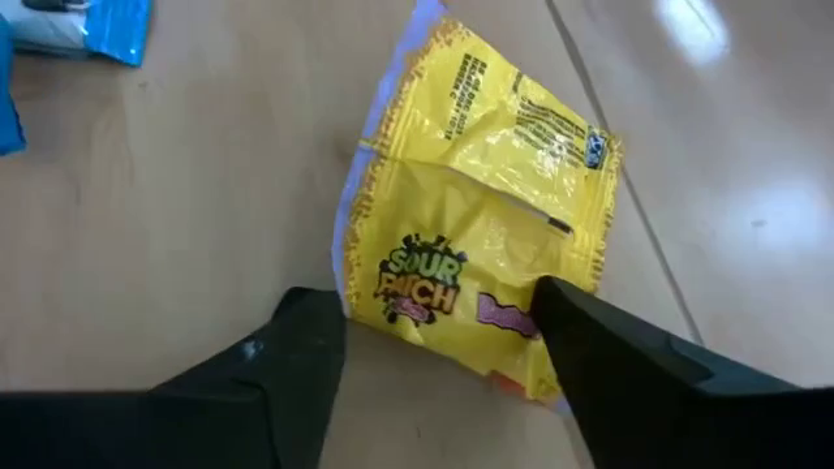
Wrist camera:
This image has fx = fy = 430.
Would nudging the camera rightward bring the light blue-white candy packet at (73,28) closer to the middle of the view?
no

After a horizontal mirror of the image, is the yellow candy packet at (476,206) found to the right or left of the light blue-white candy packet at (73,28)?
left

